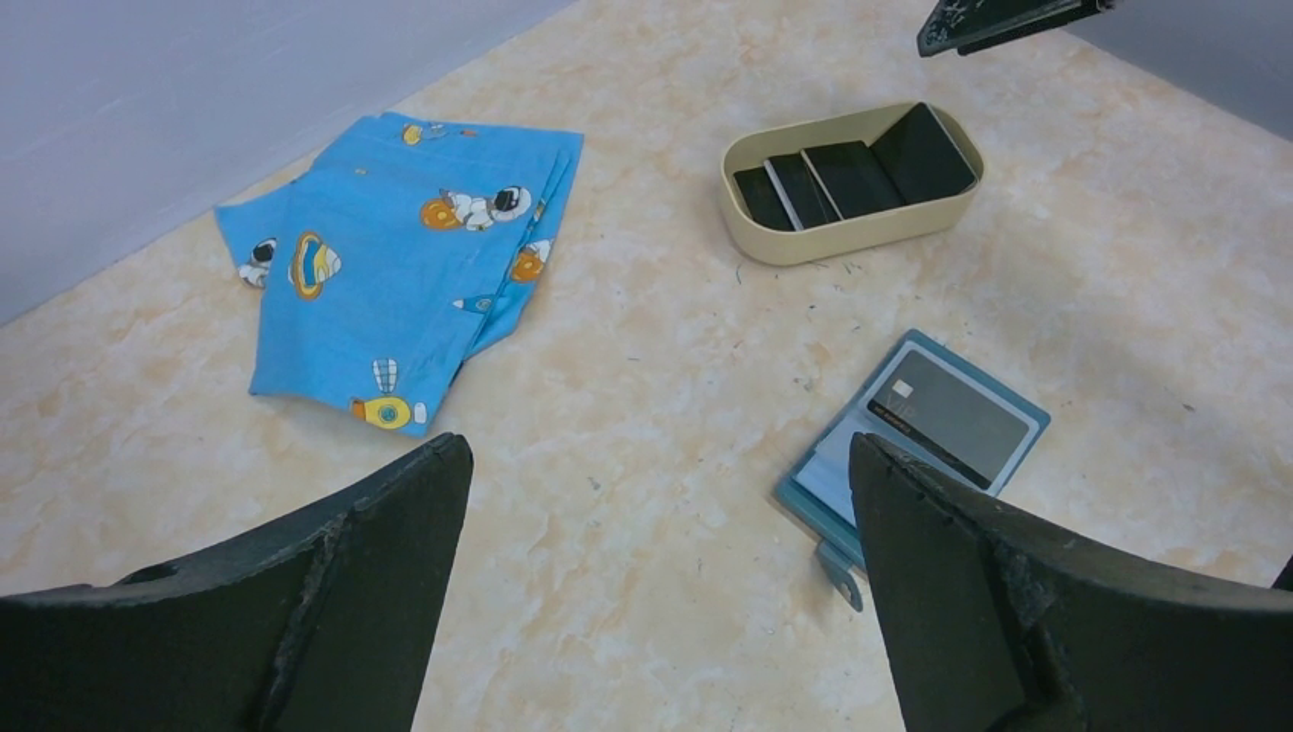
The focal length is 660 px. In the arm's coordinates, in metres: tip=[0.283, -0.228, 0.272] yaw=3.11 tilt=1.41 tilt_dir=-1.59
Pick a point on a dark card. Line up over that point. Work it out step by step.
Dark card: pixel (847, 168)
Spot straight below the gripper: (687, 636)
Error right in the picture ≈ 0.132 m
Error up in the picture ≈ 0.330 m
Picture right, in the arm's axes = (cos(yaw), sin(yaw)) = (cos(3.11), sin(3.11)) = (-1.000, 0.032)
Picture up, in the arm's axes = (-sin(yaw), cos(yaw)) = (-0.032, -1.000)
Move = error right × picture right + error up × picture up = 0.132 × (-1.000, 0.032) + 0.330 × (-0.032, -1.000) = (-0.143, -0.326) m
New position = tip + move = (0.283, -0.228) + (-0.143, -0.326) = (0.140, -0.554) m
Distance to move = √((-0.143)² + (-0.326)²) = 0.356 m
Lined up before moving (within 0.02 m)? 0.356 ≥ 0.02, so no
